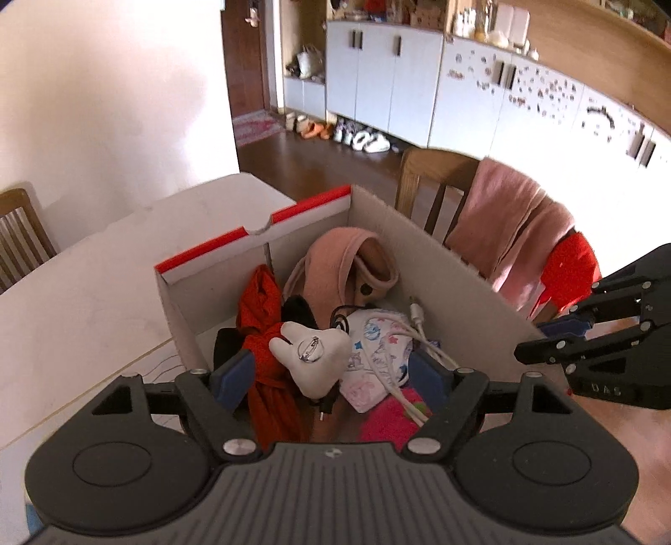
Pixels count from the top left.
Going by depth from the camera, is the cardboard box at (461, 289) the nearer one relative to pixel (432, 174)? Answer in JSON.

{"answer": true}

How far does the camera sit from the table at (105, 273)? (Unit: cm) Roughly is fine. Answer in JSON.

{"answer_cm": 37}

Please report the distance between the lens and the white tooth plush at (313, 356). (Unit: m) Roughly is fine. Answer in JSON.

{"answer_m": 0.21}

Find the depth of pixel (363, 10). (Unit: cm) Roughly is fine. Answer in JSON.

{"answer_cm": 175}

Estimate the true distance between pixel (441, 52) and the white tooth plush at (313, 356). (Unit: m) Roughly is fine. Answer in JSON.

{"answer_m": 1.89}

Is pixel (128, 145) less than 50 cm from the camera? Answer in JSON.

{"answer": false}

